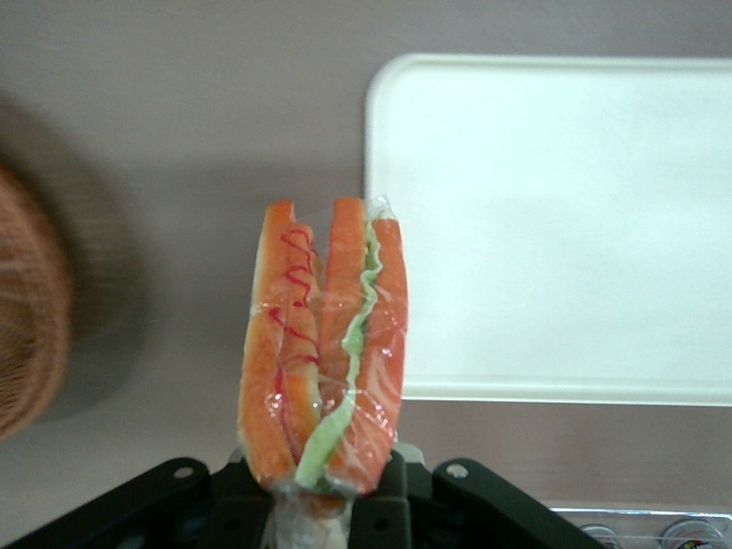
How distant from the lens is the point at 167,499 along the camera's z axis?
0.326 ft

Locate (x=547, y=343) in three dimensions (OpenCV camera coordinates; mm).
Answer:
(149, 53, 370)

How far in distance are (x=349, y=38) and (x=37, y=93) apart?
0.221 meters

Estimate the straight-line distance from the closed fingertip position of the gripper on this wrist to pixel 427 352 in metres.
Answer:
0.220

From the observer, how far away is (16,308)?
354mm

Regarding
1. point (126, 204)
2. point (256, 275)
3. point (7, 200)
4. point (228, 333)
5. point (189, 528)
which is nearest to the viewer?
point (189, 528)

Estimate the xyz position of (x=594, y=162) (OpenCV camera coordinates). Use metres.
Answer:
(0.162, -0.084, 0.317)

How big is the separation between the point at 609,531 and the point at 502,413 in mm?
186

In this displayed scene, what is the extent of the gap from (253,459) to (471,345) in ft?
0.948

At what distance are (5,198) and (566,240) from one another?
15.15 inches

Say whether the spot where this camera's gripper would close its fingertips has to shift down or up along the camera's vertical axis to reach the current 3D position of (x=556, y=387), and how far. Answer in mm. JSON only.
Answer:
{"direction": "down", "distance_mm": 41}

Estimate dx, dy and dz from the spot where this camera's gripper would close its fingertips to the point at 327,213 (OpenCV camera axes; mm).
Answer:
(-6, -81, 28)

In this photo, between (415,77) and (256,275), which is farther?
(415,77)

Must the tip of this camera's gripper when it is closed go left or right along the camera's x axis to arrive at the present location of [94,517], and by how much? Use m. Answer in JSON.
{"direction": "left", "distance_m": 0.046}

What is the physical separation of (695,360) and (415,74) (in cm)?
33.0

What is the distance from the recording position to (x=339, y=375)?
0.116 meters

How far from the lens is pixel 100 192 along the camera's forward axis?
33.2 centimetres

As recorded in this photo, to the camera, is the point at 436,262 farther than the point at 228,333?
No

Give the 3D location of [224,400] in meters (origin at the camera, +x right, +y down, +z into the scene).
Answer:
(-0.130, 0.109, 0.399)

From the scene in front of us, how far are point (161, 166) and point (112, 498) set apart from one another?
0.279 metres

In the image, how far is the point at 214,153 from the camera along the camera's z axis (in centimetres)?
32.2

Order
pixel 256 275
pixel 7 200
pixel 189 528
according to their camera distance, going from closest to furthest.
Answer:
pixel 189 528 → pixel 256 275 → pixel 7 200

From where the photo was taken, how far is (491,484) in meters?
0.104

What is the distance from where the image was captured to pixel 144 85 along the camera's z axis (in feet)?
1.004

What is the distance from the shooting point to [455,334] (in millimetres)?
368

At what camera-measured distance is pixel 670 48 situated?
0.291 meters

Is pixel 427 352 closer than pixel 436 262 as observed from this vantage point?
No
